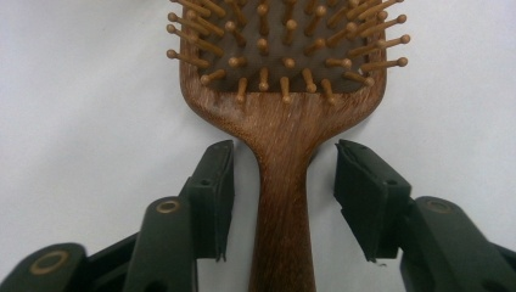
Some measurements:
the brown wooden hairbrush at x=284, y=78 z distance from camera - 4.0 inches.
